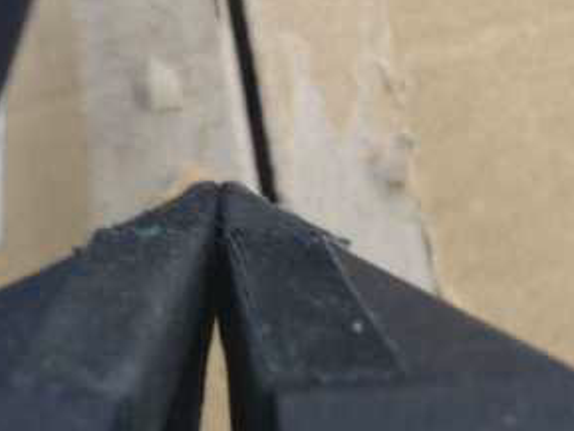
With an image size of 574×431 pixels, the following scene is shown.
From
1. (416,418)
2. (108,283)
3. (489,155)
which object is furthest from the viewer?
(489,155)

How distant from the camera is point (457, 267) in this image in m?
0.19

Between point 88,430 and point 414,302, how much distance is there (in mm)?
36

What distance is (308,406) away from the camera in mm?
72

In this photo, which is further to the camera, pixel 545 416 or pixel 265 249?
pixel 265 249

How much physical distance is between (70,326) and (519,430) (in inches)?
1.28

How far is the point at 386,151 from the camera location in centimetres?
19.8

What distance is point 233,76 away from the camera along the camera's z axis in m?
0.22

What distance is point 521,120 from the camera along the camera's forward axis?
0.19 meters

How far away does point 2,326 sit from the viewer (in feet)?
0.28

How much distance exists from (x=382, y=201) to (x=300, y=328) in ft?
0.35

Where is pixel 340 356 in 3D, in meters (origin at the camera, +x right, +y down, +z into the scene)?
(0.003, 0.009, 0.083)

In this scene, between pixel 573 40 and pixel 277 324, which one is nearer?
pixel 277 324

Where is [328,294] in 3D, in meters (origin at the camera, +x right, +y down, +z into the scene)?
(0.003, 0.006, 0.099)

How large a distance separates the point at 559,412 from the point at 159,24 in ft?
0.53

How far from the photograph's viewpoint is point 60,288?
0.10m

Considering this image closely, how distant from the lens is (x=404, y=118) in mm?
200

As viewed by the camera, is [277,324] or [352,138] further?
[352,138]

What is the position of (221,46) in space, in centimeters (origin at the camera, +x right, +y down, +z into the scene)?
(-1.1, -2.9, 21.9)

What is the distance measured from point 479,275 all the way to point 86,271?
93 mm

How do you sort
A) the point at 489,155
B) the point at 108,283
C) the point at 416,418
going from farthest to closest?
the point at 489,155
the point at 108,283
the point at 416,418

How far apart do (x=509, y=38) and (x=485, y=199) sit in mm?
28

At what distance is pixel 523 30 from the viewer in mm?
201
